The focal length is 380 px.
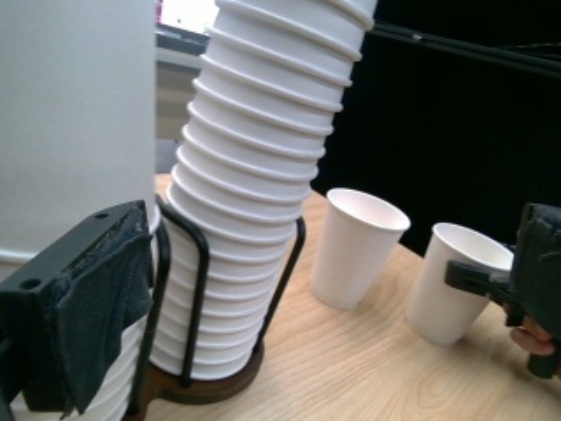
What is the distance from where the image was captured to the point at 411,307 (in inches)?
16.32

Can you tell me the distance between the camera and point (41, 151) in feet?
0.42

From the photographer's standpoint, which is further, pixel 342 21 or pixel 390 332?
pixel 390 332

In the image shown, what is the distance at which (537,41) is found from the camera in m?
1.07

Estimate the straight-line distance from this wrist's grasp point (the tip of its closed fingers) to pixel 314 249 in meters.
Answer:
0.40

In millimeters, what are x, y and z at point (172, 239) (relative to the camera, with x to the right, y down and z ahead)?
(-64, 17, 228)

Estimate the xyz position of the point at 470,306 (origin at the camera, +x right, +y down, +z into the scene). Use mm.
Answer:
(189, 95, 370)

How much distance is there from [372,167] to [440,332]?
3.542ft

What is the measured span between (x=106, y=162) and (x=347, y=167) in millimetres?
1399

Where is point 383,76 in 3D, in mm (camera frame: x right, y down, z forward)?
(371, -485, 1362)

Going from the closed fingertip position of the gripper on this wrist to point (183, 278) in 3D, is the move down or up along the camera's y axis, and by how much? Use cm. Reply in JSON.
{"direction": "down", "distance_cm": 3.3}

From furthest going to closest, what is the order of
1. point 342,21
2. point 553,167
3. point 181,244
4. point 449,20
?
point 449,20 > point 553,167 > point 181,244 > point 342,21

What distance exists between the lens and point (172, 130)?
186.2 centimetres

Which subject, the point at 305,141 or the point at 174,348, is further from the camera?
the point at 174,348

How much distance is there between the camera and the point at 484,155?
1136 millimetres

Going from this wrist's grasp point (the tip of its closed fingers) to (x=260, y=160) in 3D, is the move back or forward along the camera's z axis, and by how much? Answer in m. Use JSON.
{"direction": "forward", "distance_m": 0.090}

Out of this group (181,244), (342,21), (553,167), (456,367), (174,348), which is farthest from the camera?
(553,167)

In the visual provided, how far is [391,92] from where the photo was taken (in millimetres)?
1340

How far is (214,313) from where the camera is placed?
0.775 ft

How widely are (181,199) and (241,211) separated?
38 mm

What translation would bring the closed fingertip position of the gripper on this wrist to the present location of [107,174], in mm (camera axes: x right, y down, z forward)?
(-77, -21, 30)

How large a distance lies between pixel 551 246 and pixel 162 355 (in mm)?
239

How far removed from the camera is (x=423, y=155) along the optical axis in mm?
1268

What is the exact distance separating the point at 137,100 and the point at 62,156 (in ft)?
0.11

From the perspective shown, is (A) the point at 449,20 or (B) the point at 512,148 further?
(A) the point at 449,20

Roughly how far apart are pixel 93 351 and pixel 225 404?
8.68 inches

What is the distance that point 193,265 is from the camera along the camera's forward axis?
0.22 meters
